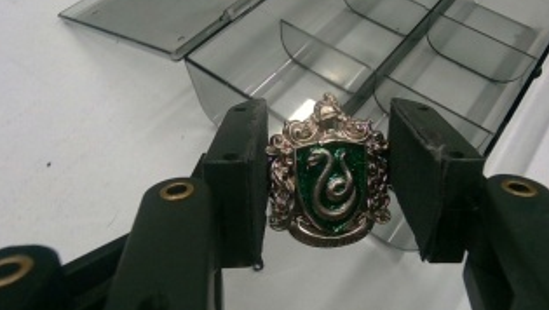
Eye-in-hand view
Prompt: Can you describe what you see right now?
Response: A green and metallic crest badge with a snake on it is between two dark gripper jaws, with a transparent divided box on a white surface behind it.

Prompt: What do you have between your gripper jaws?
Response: A crest badge with a snake

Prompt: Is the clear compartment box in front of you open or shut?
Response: The clear compartment box is open.

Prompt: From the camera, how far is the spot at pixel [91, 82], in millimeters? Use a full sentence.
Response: In this image, the depth of the spot at pixel [91, 82] is roughly 217 mm.

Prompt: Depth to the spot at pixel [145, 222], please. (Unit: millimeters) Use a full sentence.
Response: Judging by eye, the spot at pixel [145, 222] is 65 mm from the camera.

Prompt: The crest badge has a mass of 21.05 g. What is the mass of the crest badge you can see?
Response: 21.05 g

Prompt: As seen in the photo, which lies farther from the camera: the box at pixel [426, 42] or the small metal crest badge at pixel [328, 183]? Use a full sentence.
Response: Seen from the camera, of the box at pixel [426, 42] and the small metal crest badge at pixel [328, 183] the further one is the box.

